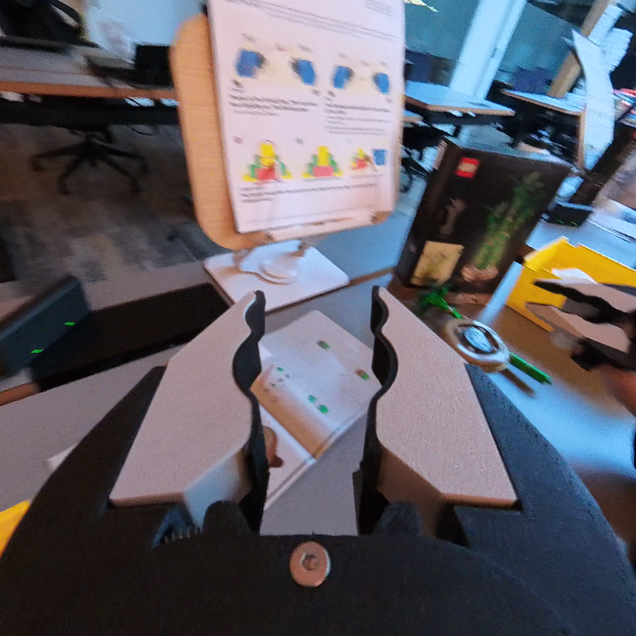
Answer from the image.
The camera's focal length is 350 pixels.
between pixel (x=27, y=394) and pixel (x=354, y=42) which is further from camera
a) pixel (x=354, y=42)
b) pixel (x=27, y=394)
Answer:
a
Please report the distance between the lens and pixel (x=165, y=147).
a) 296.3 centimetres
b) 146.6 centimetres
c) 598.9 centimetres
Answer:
a
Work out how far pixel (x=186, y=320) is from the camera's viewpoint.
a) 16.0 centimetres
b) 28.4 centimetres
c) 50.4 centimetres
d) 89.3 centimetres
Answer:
c
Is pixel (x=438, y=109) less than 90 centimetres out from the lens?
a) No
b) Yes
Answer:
a
